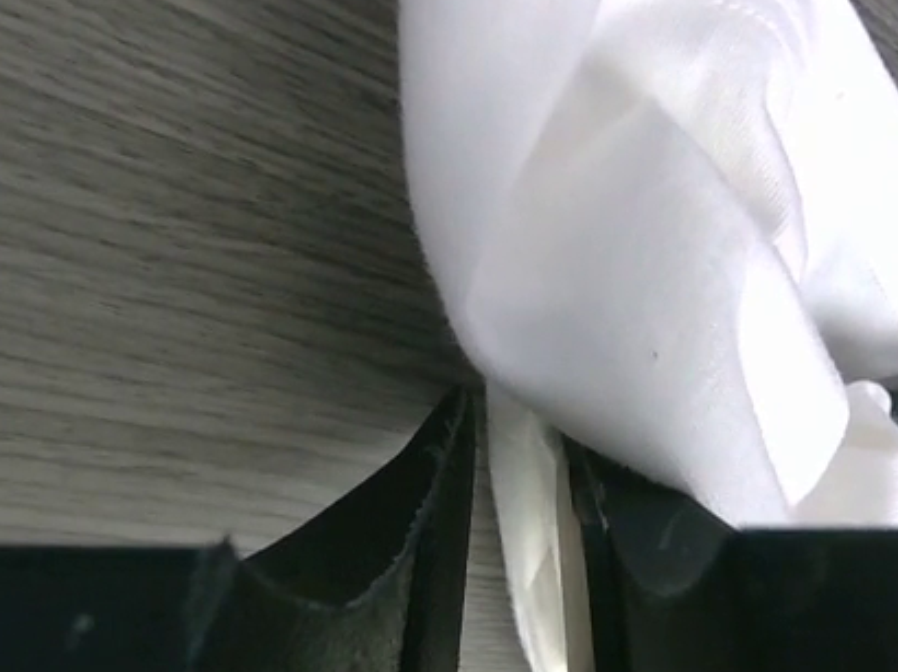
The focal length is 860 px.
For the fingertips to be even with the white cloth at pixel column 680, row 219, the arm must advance 6 mm.
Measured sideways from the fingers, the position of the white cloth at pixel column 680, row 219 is 24 mm to the right.
